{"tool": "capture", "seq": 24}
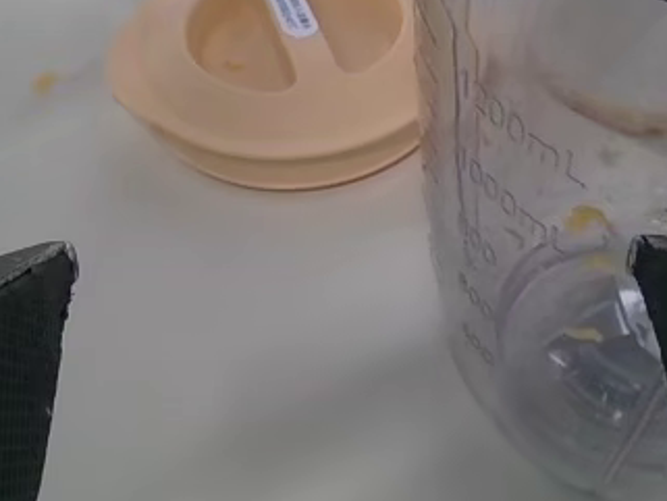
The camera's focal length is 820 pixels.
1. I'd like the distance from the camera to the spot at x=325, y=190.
28.4 centimeters.
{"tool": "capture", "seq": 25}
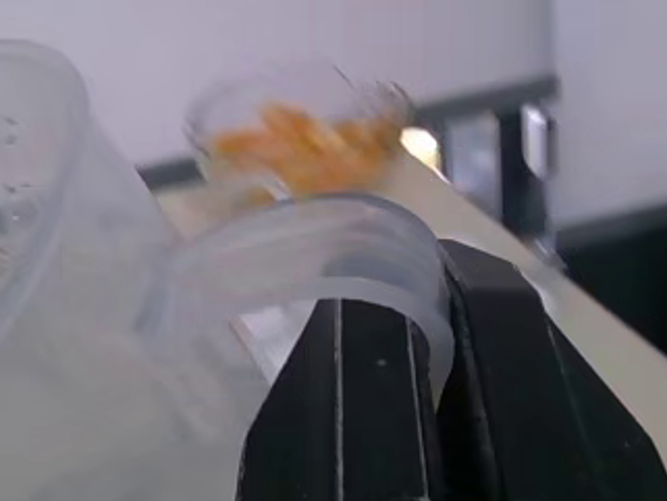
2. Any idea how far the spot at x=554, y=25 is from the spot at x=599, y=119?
10.9 centimeters.
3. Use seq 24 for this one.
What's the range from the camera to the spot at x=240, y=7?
32.1 centimeters.
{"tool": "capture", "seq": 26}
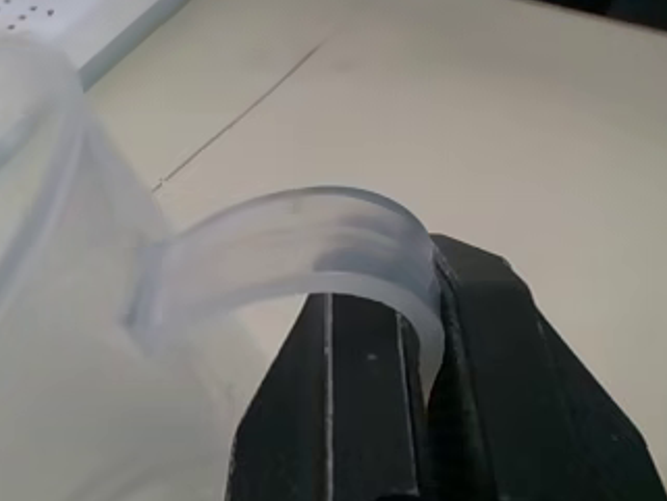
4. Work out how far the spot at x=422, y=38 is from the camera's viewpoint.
26.3 centimeters.
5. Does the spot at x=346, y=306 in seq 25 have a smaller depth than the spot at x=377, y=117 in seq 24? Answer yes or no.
Yes.
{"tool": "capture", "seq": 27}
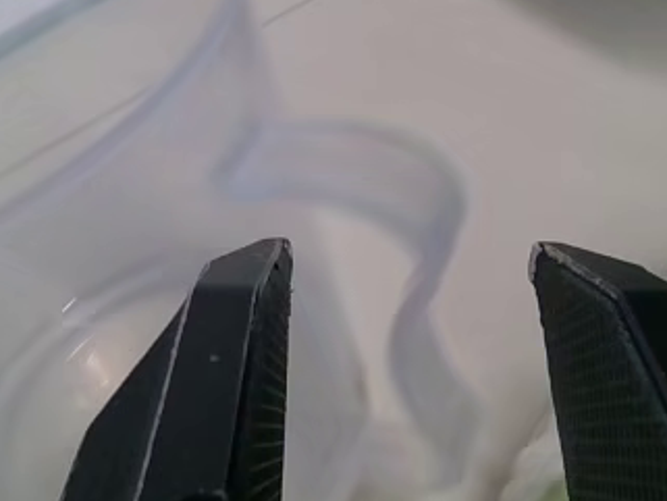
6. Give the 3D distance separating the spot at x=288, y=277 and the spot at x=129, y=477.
3.7 centimeters.
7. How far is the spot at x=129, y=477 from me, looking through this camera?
6.0 centimeters.
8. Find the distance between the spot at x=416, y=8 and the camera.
27.9 centimeters.
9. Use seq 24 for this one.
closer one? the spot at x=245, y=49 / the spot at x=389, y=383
The spot at x=389, y=383.
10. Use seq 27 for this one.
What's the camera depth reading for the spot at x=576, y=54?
24.6 centimeters.
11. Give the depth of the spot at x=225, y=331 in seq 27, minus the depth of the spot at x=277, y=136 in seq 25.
-46.6 centimeters.
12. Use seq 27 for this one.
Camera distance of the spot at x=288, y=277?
9.3 centimeters.
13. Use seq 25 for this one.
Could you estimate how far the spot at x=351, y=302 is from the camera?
7.8 centimeters.
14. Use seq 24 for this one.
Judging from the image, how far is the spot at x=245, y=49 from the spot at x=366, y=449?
16.3 centimeters.
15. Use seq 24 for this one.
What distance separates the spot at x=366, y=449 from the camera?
22.2 centimeters.
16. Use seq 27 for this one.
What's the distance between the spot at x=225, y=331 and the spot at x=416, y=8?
22.9 centimeters.
